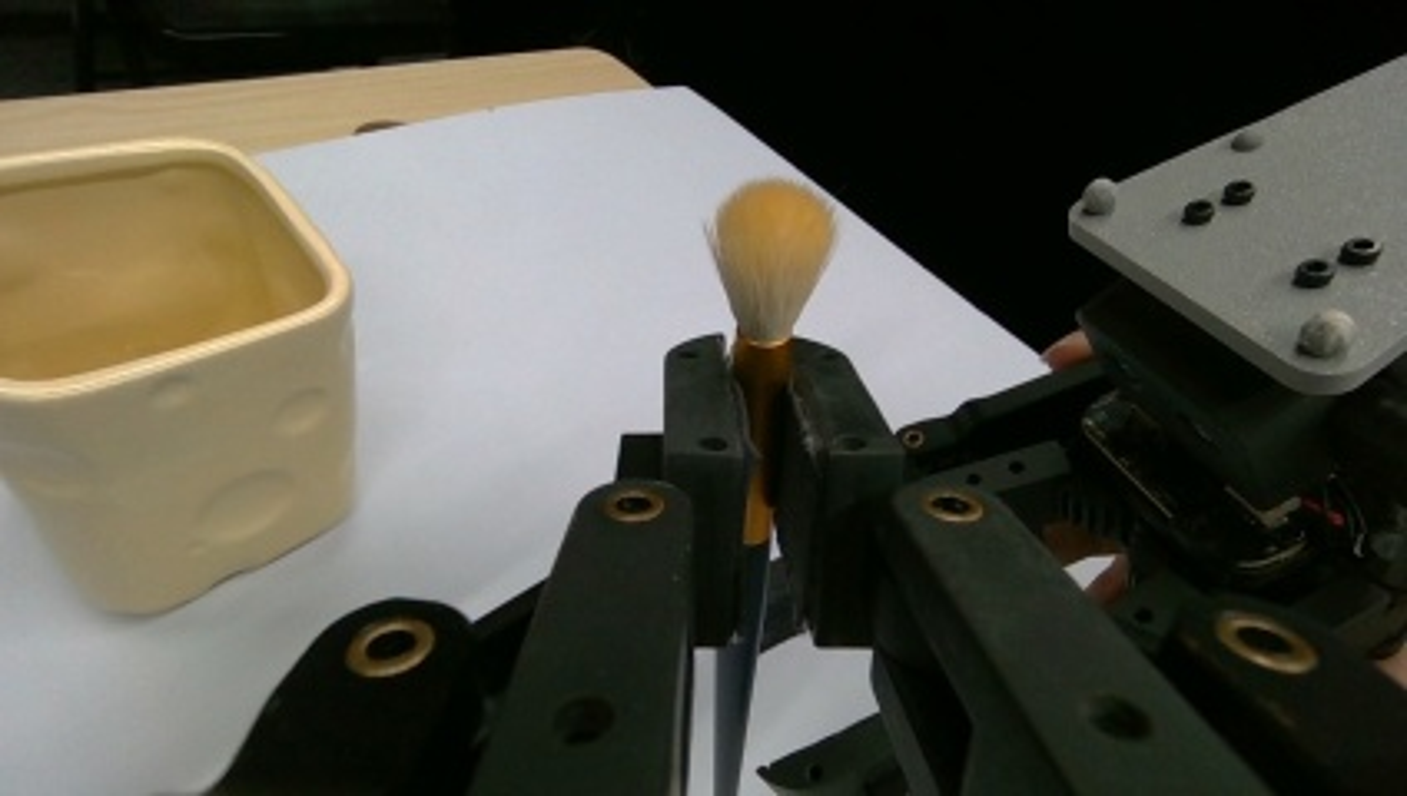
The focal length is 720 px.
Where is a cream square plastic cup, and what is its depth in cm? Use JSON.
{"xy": [177, 432], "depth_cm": 16.8}
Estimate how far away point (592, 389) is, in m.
0.340
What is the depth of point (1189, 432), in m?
0.127
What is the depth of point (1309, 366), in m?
0.093
